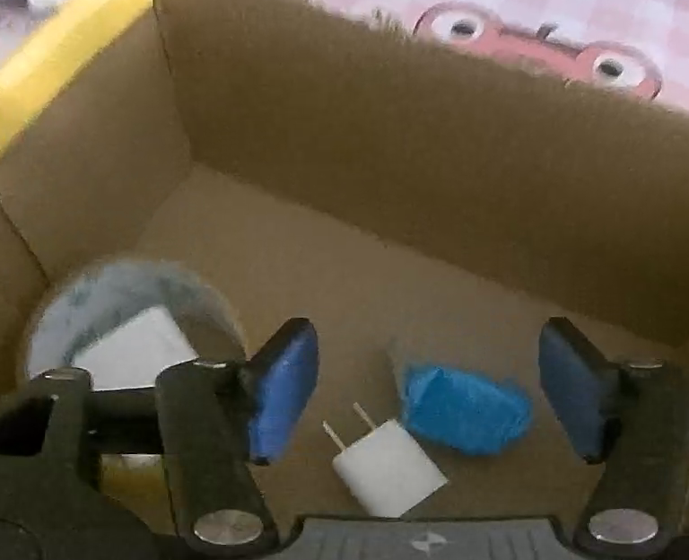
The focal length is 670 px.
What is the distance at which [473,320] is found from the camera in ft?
0.87

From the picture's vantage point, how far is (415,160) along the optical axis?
0.23m

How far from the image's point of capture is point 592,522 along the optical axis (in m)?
0.06

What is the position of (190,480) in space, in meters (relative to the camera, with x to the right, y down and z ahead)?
(-0.017, 0.023, 0.072)

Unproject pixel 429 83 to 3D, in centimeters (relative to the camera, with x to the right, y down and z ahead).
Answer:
(2.6, -6.2, 20.3)

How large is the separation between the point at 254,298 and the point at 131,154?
78 mm

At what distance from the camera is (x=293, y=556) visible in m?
0.06

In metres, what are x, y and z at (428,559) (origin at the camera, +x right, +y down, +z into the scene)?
(0.007, 0.024, 0.054)

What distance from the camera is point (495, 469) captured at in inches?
9.16

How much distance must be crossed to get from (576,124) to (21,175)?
7.16 inches

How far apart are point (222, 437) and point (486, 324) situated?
19.6cm

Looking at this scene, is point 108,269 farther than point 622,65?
No

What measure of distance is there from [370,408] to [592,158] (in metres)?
0.12

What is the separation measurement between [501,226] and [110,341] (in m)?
0.15

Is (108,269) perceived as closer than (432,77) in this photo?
No

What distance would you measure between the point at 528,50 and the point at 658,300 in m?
0.18

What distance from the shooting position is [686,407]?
0.270 ft

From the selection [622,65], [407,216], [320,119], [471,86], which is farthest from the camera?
[622,65]

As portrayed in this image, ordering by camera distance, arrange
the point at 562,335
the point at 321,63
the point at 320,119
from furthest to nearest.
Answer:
the point at 320,119
the point at 321,63
the point at 562,335

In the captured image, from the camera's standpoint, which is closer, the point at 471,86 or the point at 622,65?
the point at 471,86

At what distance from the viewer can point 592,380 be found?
3.92 inches

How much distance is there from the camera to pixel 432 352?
26.1 centimetres

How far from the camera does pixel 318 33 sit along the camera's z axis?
208 millimetres
